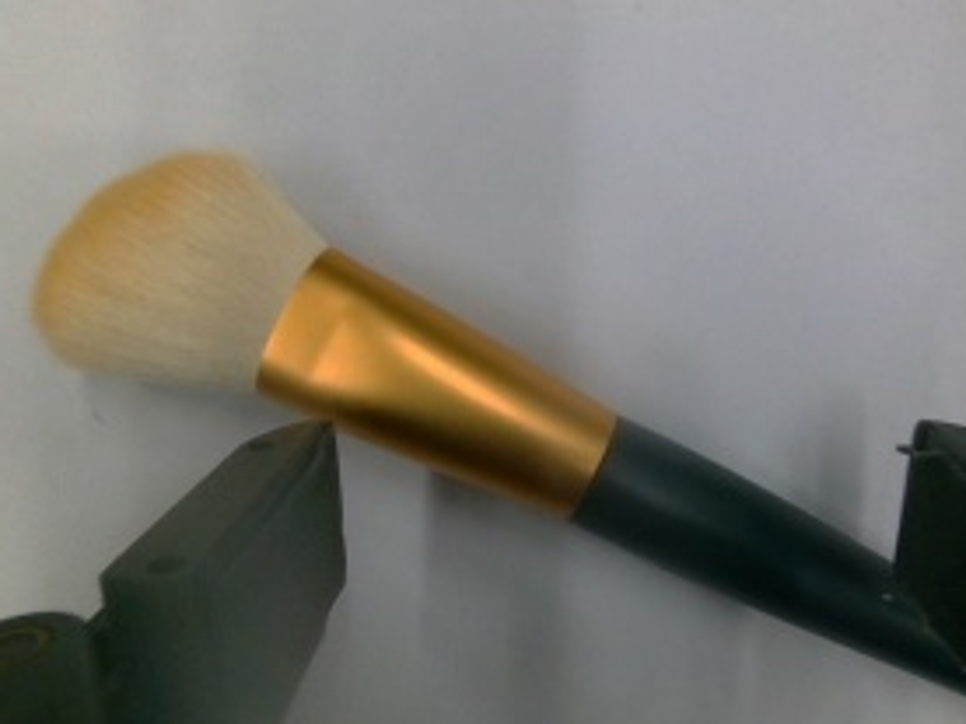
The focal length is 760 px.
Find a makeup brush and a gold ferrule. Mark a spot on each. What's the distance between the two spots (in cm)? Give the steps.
Makeup brush: at (197, 292), depth: about 9.6 cm
Gold ferrule: at (379, 362), depth: about 10.2 cm
Gap across the image: about 2.3 cm
Depth gap = 10.2 - 9.6 = 0.6 cm
Straight-line distance = sqrt(gap across the image^2 + depth gap^2) = sqrt(2.3^2 + 0.6^2) = 2.4 cm
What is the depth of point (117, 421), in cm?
11.9
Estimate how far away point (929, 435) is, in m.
0.086
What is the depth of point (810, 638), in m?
0.121
